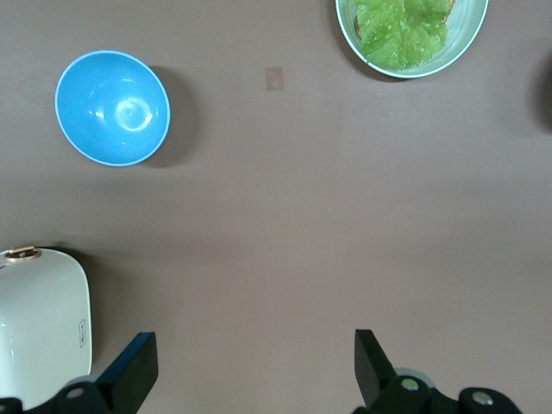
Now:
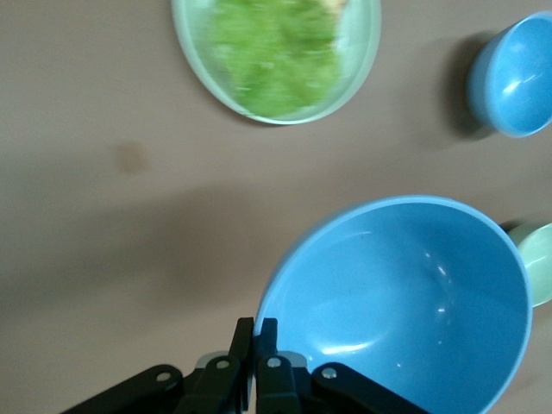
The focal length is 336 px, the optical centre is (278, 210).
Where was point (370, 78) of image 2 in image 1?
[468, 59]
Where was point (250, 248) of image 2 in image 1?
[337, 172]
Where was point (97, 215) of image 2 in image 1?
[239, 112]
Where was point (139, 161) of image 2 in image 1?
[277, 81]
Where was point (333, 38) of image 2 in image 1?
[444, 14]
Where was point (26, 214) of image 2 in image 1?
[197, 99]
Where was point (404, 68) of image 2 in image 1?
[501, 57]
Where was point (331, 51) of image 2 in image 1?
[440, 26]
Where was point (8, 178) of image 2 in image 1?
[195, 72]
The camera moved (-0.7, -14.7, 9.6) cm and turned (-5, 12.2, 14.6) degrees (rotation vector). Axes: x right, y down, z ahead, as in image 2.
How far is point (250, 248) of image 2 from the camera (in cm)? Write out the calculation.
Same point in image 1: (337, 172)
Lens distortion: small
With the camera's turn undone = (337, 172) rotated by (5, -12.2, -14.6) degrees = (251, 138)
Shift in y = 138 - 248 = -110 px
Pixels from centre = 138 - 210 = -72 px
Depth = (focal length * move down - pixels from centre * move ahead) / shift = (336 * (-14.7) - (-72) * 9.6) / (-110) = (-4939.2 - (-691.2)) / (-110) = -4248 / (-110) = 38.6 cm
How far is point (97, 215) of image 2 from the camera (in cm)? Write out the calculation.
Same point in image 1: (239, 112)
Lens distortion: small
With the camera's turn undone = (239, 112) rotated by (5, -12.2, -14.6) degrees = (132, 97)
Shift in y = 97 - 215 = -118 px
Pixels from centre = 97 - 210 = -113 px
Depth = (focal length * move down - pixels from centre * move ahead) / shift = (336 * (-14.7) - (-113) * 9.6) / (-118) = (-4939.2 - (-1084.8)) / (-118) = -3854.4 / (-118) = 32.7 cm
